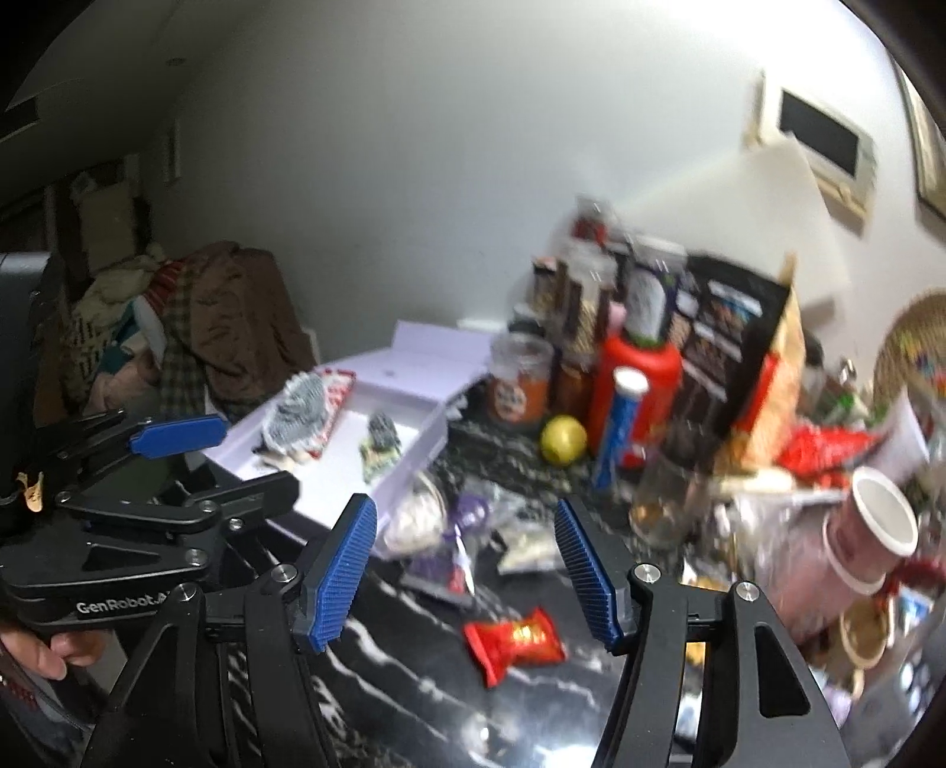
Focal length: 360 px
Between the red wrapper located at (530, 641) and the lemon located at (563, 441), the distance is 0.238 meters.
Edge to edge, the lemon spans 0.058 meters.
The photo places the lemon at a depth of 0.413 meters.
